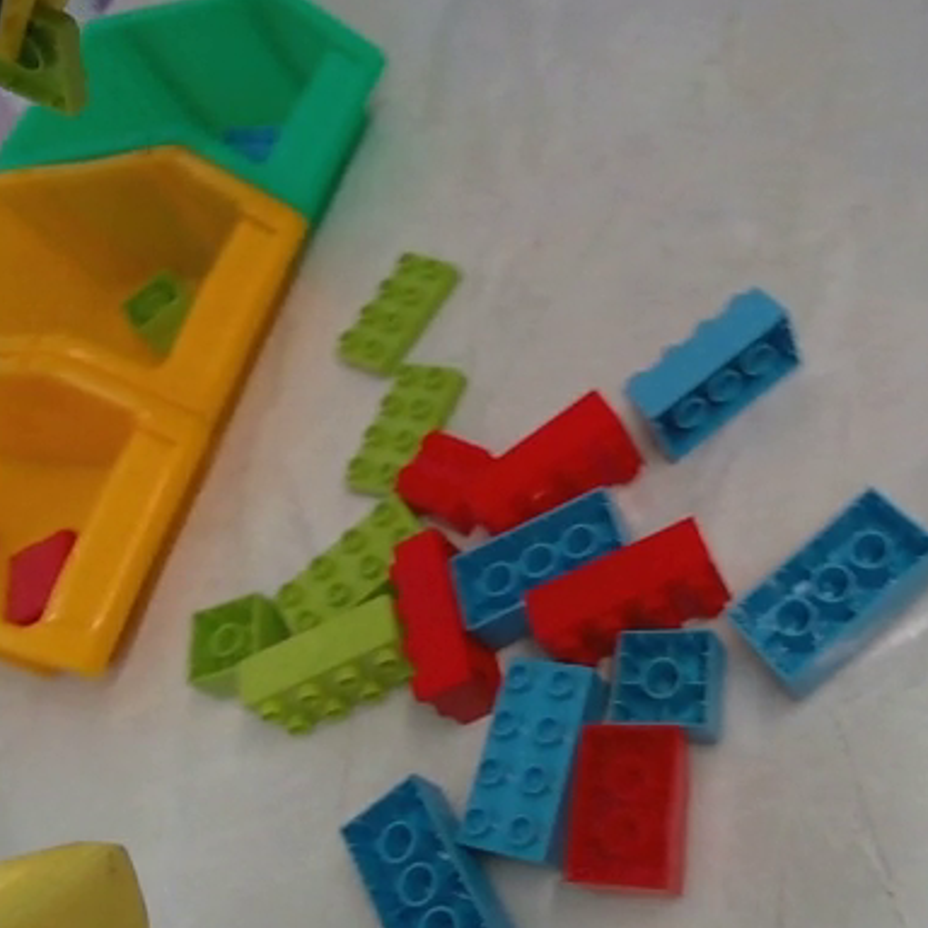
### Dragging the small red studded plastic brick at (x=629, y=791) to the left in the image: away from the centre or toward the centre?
Toward the centre.

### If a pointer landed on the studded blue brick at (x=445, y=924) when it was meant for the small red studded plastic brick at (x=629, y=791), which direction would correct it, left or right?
Right.

